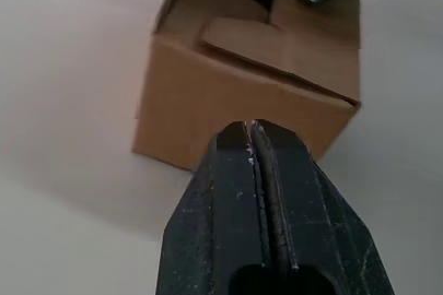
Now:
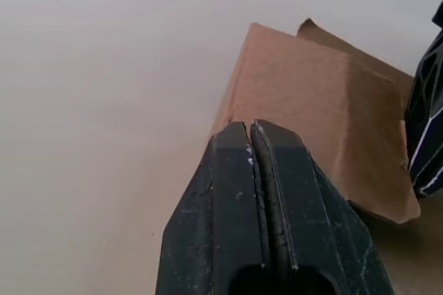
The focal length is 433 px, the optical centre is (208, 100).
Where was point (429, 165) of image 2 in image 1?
moved
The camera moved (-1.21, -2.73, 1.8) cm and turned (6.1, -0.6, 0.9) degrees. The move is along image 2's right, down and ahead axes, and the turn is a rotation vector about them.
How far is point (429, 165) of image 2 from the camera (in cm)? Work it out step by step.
Match in image 1: it moved, so can't triangulate
Depth by eye ≈ 10.8 cm
